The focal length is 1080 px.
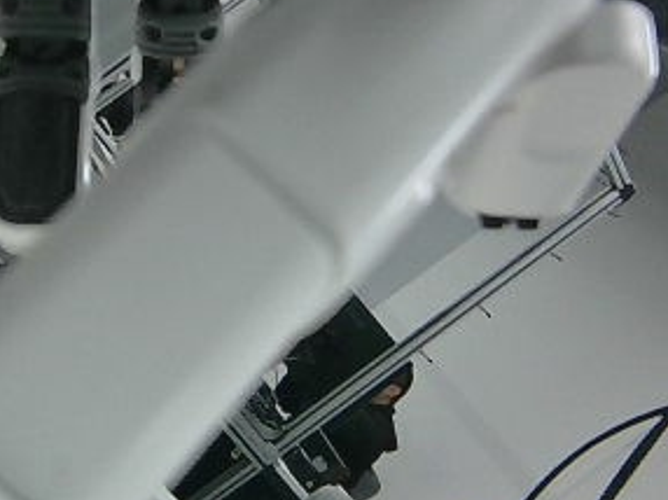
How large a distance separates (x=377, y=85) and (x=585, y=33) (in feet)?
0.113

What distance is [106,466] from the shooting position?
67mm

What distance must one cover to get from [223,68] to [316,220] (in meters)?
0.012

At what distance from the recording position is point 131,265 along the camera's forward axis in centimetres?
6.6

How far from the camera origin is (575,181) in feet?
0.359

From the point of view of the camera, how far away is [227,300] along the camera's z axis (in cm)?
6.8

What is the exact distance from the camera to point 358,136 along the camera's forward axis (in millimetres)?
69

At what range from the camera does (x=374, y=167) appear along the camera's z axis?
2.76 inches

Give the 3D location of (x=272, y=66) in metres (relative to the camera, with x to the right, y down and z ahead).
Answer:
(-0.004, -0.012, 0.070)

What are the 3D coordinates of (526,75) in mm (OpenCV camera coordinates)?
(17, -15, 96)

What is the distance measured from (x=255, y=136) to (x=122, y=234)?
0.010m

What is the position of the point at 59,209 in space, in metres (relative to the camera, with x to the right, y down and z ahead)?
(-0.041, -0.006, 0.159)

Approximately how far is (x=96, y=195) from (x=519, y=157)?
48 mm

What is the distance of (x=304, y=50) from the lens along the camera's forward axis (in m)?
0.070

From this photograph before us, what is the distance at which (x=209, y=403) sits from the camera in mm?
70

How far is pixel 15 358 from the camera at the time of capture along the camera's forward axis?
0.065 m
